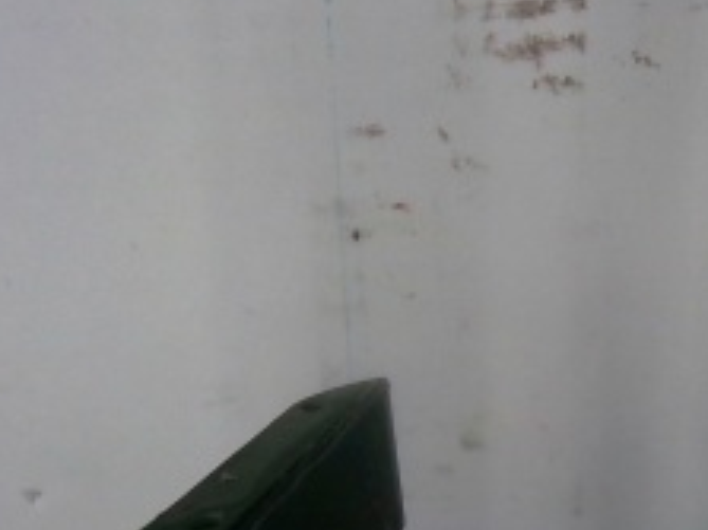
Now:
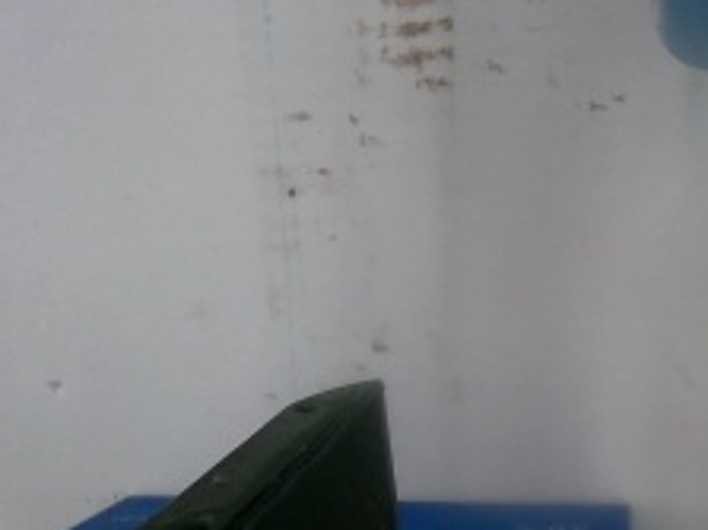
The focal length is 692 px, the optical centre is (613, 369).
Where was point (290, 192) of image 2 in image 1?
[354, 234]
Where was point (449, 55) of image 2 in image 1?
[579, 44]
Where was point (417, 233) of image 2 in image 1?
[527, 288]
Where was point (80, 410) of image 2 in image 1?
[66, 528]
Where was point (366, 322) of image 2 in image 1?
[454, 408]
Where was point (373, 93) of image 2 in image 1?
[471, 98]
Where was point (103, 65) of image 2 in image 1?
[101, 64]
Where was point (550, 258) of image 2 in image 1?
out of view
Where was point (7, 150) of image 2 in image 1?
out of view
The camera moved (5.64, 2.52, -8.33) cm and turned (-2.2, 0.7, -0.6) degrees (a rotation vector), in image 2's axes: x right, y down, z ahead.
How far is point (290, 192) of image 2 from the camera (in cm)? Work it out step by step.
Match in image 1: (354, 234)
Lens distortion: small
Corrected for the turn = (354, 234) rotated by (2.2, -0.7, 0.6) degrees = (344, 203)
Disparity in x = 344 - 290 = 54 px
Pixels from centre = 344 - 613 = -269 px
Depth = (focal length * move right - pixels from centre * move ahead) / disparity = (692 * 5.64 - (-269) * (-8.33)) / 54 = (3902.88 - 2240.77) / 54 = 1662.11 / 54 = 30.8 cm
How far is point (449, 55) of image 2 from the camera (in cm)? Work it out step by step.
Match in image 1: (579, 44)
Lens distortion: small
Corrected for the turn = (579, 44) rotated by (2.2, -0.7, 0.6) degrees = (573, 10)
Disparity in x = 573 - 449 = 124 px
Pixels from centre = 573 - 613 = -40 px
Depth = (focal length * move right - pixels from centre * move ahead) / disparity = (692 * 5.64 - (-40) * (-8.33)) / 124 = (3902.88 - 333.2) / 124 = 3569.68 / 124 = 28.8 cm
